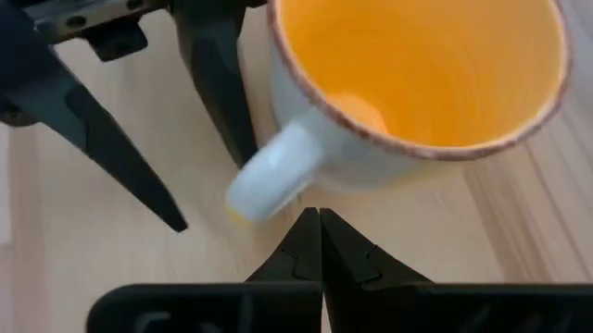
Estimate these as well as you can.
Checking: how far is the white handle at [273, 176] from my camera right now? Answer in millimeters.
Estimated at 81 millimeters.

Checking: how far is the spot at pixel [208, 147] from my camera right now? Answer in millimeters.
Estimated at 172 millimeters.

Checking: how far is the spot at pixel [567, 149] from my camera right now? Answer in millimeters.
Estimated at 192 millimeters.

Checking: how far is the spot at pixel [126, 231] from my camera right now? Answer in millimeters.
Estimated at 156 millimeters.

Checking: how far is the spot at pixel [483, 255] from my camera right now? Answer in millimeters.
Estimated at 169 millimeters.

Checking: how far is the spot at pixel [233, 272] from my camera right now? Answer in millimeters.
Estimated at 155 millimeters.

